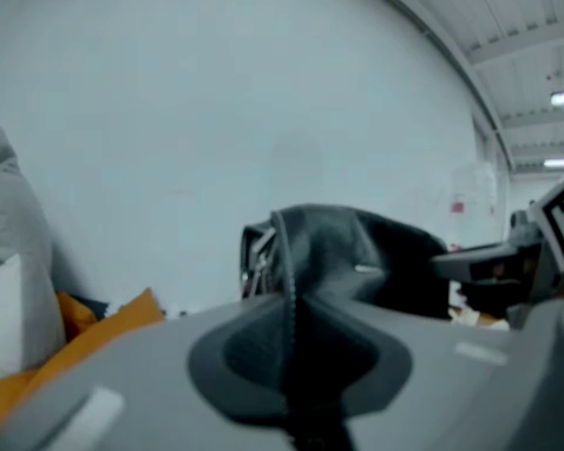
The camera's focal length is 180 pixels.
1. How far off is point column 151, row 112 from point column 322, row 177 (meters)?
0.581
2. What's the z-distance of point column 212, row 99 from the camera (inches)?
17.3
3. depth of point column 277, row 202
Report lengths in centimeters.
55.4
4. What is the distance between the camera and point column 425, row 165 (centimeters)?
81.3
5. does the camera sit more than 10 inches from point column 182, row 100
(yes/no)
Yes.
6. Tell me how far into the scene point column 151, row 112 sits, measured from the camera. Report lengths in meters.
0.386
